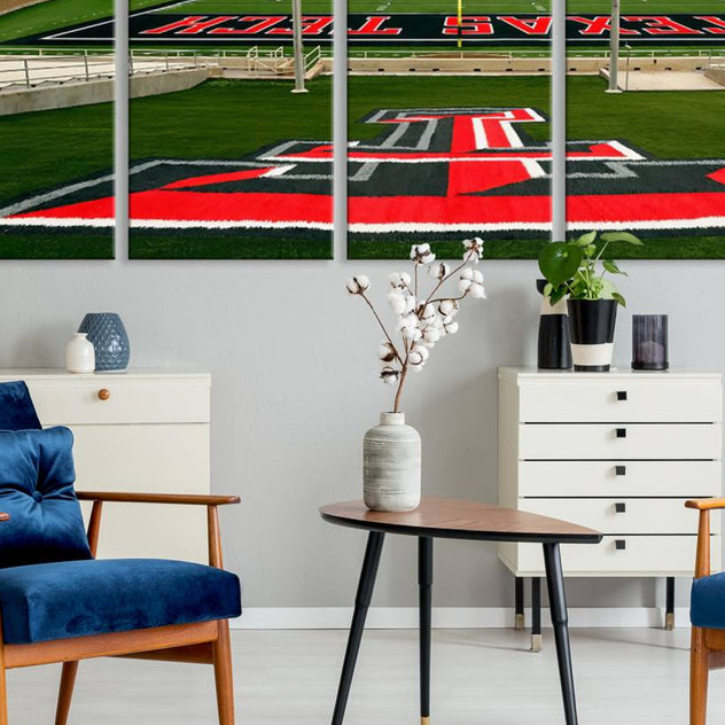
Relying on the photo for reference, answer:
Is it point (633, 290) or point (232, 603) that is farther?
point (633, 290)

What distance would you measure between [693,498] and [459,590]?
99cm

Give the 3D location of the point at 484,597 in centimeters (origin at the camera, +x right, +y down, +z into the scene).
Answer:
(44, 84, 521)

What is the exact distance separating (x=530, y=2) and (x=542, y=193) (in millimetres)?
712

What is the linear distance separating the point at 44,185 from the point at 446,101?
1.48m

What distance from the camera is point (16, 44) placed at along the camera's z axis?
5.25 m

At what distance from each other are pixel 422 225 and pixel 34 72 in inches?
58.9

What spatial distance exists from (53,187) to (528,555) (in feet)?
7.00

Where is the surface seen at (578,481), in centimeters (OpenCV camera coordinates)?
(71, 39, 476)

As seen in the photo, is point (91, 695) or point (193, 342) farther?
point (193, 342)

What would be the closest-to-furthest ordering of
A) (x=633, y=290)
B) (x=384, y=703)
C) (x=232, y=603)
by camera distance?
(x=232, y=603), (x=384, y=703), (x=633, y=290)

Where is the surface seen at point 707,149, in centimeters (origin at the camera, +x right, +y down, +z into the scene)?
(125, -77, 518)

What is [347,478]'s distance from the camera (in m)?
5.24

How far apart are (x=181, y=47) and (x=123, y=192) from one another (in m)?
0.57

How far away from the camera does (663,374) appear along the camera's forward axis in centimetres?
478

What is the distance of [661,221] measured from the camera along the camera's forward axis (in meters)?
5.16

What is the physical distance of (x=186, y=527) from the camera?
16.0 ft

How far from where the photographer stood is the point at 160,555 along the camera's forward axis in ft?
16.0

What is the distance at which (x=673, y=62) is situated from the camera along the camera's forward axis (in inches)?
205

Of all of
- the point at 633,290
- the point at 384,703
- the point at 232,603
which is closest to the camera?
the point at 232,603

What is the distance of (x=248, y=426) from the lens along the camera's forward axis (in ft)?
17.2

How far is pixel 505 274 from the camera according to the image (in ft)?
17.1
